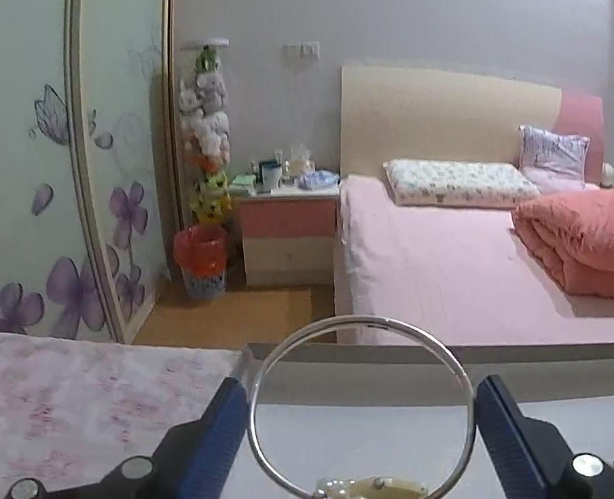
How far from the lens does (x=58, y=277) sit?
1.20 meters

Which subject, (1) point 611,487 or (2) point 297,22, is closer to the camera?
(1) point 611,487

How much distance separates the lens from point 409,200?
1.67 metres

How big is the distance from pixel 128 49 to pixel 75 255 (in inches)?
35.08

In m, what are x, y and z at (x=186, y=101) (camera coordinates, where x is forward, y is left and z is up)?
(1.854, 0.587, 0.704)

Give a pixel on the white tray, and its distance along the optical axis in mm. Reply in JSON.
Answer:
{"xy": [568, 357], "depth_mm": 261}

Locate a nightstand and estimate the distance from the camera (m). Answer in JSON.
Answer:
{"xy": [287, 232], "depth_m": 1.905}

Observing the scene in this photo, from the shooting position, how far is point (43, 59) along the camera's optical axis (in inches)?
39.91

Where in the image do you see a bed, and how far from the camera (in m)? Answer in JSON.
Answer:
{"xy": [467, 272], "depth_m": 1.137}

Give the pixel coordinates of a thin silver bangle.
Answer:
[269, 460]

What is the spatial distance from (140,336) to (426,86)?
1.76 metres

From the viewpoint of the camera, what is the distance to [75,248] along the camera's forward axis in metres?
1.30

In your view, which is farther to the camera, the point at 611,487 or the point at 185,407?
the point at 185,407

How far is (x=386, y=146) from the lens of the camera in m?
2.01

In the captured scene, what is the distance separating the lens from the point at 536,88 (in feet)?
6.07

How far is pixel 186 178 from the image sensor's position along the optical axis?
2082mm

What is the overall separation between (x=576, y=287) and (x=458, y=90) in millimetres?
1289

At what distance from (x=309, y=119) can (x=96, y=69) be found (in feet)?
3.60

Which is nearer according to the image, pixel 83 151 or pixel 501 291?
pixel 501 291

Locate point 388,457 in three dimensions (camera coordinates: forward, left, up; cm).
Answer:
(22.4, -4.6, -12.4)

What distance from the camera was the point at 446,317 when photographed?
0.94 m
